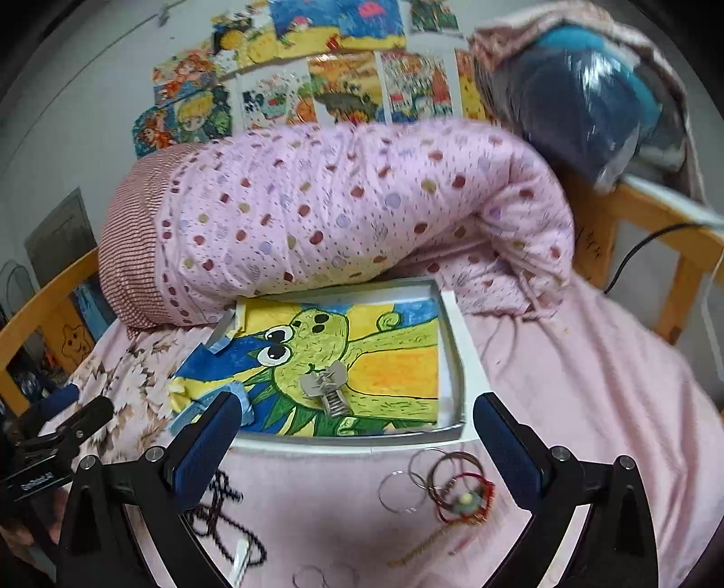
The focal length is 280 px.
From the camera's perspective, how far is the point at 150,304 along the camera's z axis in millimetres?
421

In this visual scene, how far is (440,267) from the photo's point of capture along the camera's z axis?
1.393ft

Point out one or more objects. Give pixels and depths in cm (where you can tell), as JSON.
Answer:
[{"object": "black cable", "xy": [638, 246]}, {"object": "hair clip", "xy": [326, 385], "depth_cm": 27.5}, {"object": "red bracelet", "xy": [466, 498]}]

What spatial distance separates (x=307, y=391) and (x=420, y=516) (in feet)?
0.531

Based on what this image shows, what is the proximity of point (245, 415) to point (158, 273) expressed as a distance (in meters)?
0.309

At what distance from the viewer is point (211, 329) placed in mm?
467

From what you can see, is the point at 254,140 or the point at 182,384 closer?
the point at 182,384

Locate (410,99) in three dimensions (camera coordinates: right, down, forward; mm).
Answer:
(202, -823, 814)

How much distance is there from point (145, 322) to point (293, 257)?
1.262 feet

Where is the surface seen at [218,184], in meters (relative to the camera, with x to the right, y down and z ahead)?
(-0.239, -0.225, 0.398)

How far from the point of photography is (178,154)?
47.3 centimetres

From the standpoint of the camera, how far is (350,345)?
377 mm

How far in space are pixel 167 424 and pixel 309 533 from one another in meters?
0.251

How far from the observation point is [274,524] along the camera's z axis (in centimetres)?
19.5

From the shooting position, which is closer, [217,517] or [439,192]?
[217,517]

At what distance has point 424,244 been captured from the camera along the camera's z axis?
421mm

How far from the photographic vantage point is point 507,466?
2.91 inches
